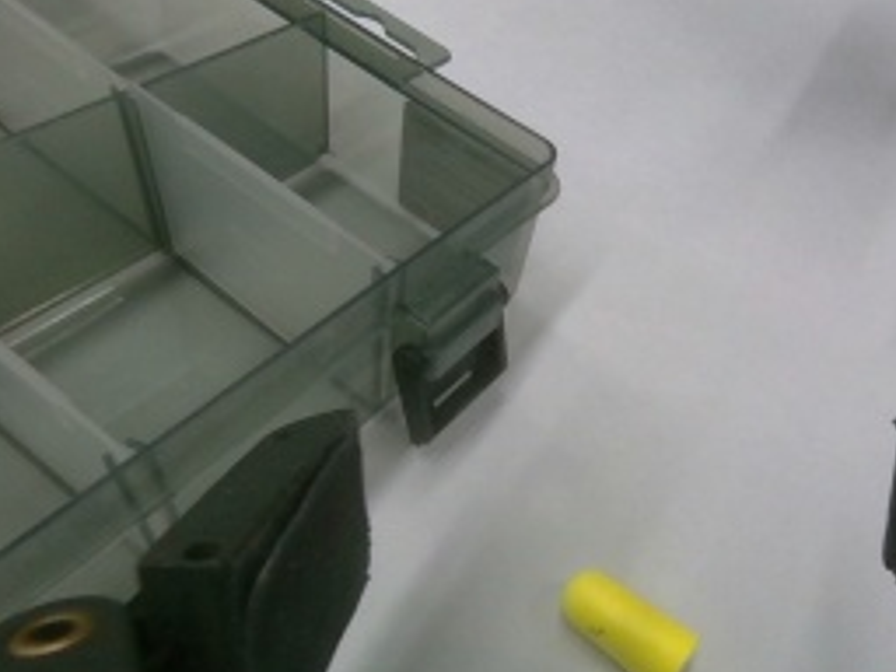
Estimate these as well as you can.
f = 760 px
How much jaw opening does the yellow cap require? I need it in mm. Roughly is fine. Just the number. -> 12
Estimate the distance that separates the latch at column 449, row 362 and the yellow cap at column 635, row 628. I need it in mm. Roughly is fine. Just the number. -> 57
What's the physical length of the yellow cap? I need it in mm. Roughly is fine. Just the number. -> 24
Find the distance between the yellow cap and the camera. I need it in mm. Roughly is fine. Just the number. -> 130
